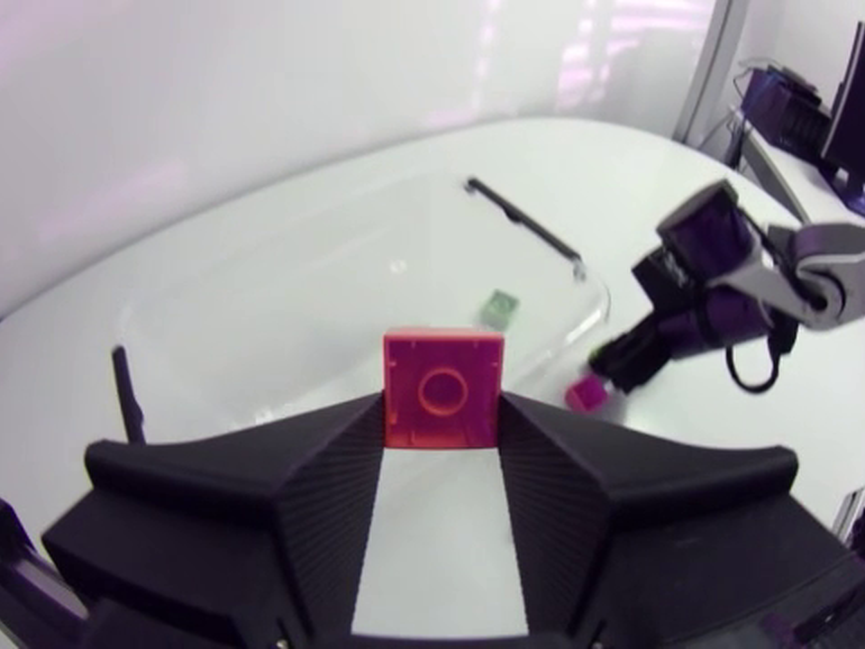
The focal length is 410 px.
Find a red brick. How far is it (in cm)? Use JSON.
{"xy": [444, 383], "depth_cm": 10.3}
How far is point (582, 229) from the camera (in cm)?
55.0
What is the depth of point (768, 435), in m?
0.342
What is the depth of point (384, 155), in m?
0.658
